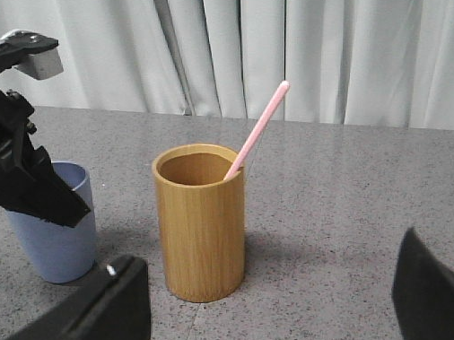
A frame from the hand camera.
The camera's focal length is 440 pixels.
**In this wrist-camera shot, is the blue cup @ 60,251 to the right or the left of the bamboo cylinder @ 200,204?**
left

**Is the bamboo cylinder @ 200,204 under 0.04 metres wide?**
no

